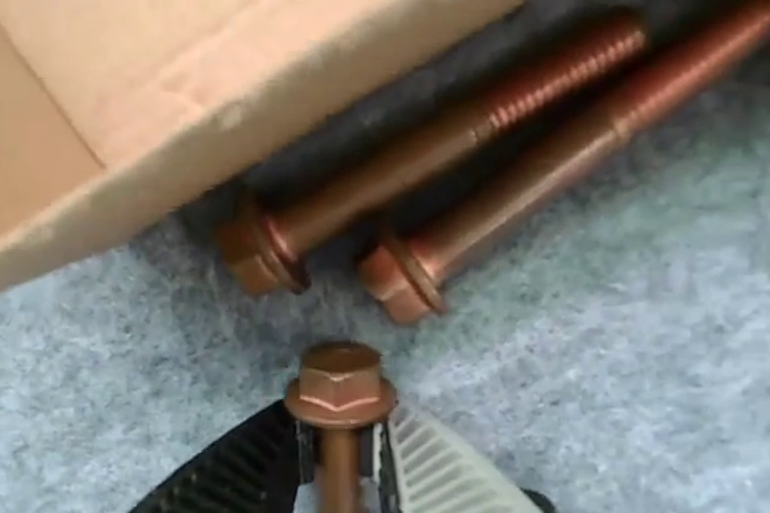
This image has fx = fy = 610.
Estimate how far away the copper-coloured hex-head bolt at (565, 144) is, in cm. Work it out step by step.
Real size ≈ 6.8 cm
Opposite edges: (380, 300), (707, 25)
Size in the image = √((707 - 380)² + (300 - 25)²) = 427 px
Depth = focal length × real size / size in the image = 610 × 6.8 / 427 = 9.7 cm
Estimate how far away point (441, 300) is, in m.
0.103
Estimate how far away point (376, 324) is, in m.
0.118
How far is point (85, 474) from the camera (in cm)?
12.1
